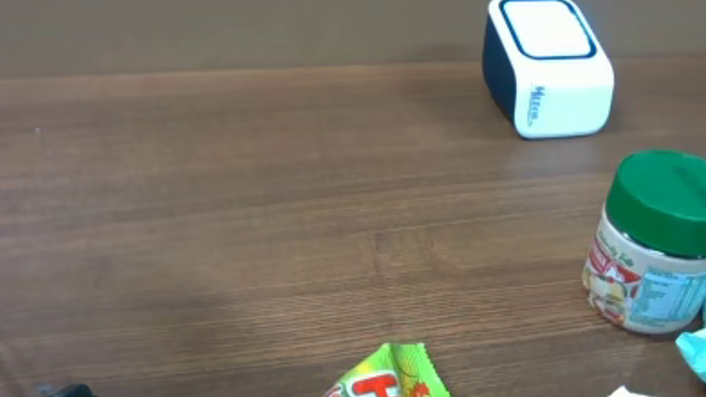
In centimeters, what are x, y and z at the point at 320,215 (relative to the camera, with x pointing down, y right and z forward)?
(1.2, -2.1, 40.9)

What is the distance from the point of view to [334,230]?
0.395 m

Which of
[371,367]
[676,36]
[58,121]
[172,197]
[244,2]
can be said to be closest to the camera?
[371,367]

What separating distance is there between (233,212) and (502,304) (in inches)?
7.59

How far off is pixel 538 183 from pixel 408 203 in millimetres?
104

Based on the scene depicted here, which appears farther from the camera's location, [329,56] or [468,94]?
[329,56]

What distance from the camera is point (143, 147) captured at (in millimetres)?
485

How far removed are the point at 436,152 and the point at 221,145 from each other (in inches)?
6.85

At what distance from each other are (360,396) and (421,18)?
45.0 centimetres

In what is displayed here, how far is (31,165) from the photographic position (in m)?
0.466

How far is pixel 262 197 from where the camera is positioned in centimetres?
42.6

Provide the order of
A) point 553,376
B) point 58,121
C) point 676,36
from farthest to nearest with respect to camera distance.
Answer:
point 676,36 > point 58,121 > point 553,376

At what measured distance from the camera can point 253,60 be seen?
0.608m

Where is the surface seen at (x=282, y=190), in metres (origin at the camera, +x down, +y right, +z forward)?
(-0.006, -0.050, 0.435)

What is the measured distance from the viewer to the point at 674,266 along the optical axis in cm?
28.3

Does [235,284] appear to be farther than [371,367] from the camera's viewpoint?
Yes

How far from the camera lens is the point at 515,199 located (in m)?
0.420

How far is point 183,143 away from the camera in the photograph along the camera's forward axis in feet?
1.607

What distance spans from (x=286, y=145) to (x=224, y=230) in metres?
0.114

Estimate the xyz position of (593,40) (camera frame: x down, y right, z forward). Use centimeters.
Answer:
(-13.7, 20.8, 49.2)

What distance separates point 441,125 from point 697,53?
1.227 ft

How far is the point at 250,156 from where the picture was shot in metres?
0.473

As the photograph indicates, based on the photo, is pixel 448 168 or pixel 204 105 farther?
pixel 204 105
